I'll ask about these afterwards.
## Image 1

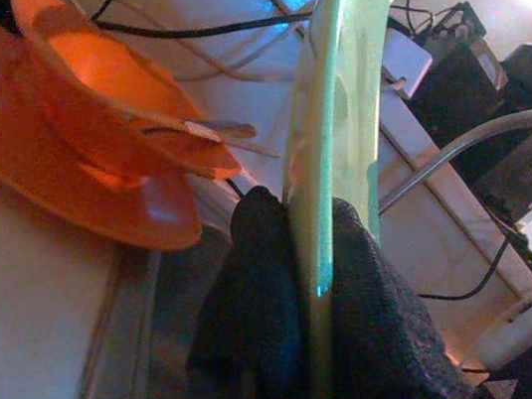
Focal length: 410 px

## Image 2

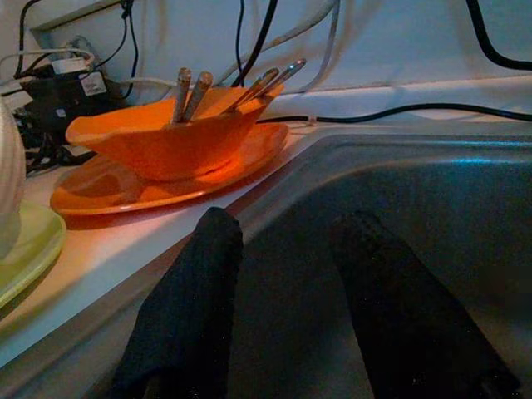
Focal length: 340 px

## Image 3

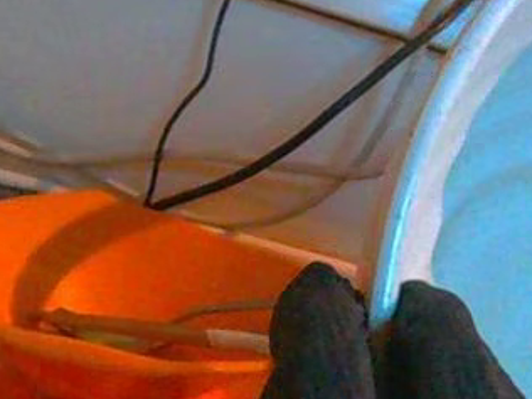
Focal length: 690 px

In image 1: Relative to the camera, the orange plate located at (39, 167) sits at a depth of 8.8 inches.
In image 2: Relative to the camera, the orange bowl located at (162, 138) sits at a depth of 9.2 inches.
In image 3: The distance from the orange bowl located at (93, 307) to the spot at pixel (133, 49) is 7.1 inches.
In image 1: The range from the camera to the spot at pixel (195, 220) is 12.5 inches.
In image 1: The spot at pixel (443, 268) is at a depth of 24.4 inches.
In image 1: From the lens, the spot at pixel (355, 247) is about 2.7 inches away.
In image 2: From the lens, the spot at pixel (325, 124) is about 15.0 inches away.
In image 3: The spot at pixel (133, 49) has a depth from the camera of 18.1 inches.
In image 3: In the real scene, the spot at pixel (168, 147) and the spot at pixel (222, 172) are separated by 1.6 inches, point to point.
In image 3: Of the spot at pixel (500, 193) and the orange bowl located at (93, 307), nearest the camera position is the spot at pixel (500, 193).
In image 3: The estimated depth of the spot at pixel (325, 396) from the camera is 2.6 inches.
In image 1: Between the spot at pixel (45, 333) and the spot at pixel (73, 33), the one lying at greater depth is the spot at pixel (73, 33).
